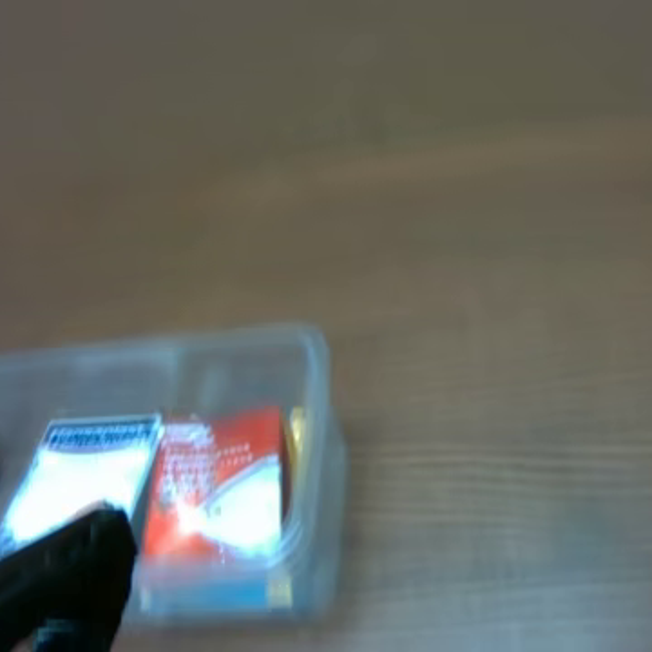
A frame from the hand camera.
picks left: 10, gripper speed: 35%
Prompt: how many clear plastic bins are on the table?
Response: There is one clear plastic bin.

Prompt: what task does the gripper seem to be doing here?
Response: handling small packages in a bin

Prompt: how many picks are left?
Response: 10 picks

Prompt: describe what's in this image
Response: A blurry close-up of a clear plastic bin on a brown wood-grain surface, holding a red and white box and a mostly white package, with a black gripper finger at the lower left.

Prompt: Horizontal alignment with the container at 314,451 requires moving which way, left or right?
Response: left

